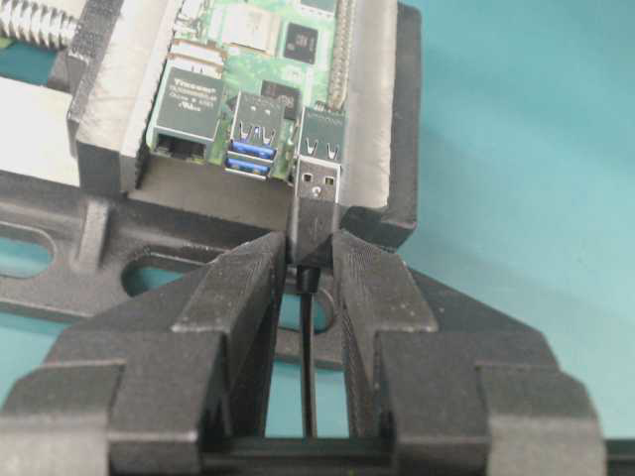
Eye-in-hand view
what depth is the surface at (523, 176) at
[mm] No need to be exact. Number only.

316

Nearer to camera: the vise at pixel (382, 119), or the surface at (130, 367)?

surface at (130, 367)

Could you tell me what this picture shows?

A dark gripper holds a black USB plug at a port on a green circuit board that is clamped in a vise.

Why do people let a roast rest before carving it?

Resting helps the meat keep more of its juices when it is cut.

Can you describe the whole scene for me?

A green circuit board with metal ports sits between the jaws of a dark vise on a teal surface. Two dark gripper fingers reach in from the bottom and hold a USB plug with a black cable up against one of the ports. A threaded metal rod is partly visible in the top left corner.

